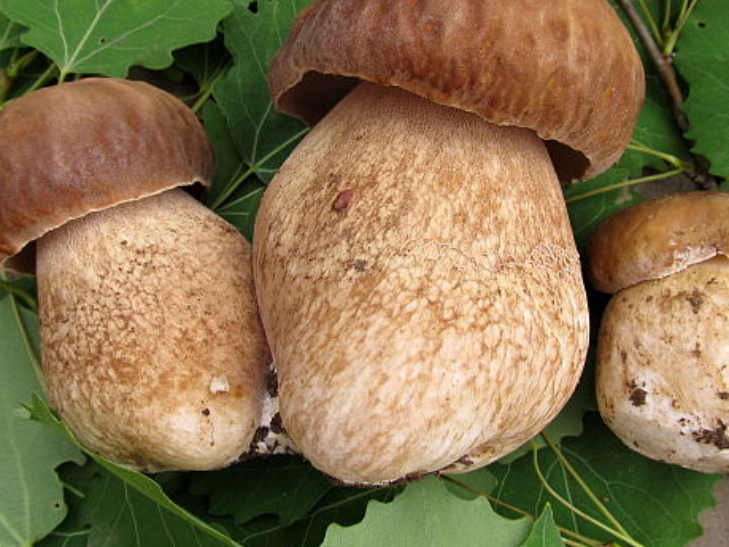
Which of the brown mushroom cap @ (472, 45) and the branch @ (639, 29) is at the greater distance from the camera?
The branch.
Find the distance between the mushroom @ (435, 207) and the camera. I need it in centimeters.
23.7 centimeters.
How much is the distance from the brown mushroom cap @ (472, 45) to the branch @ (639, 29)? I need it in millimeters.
118 millimeters.
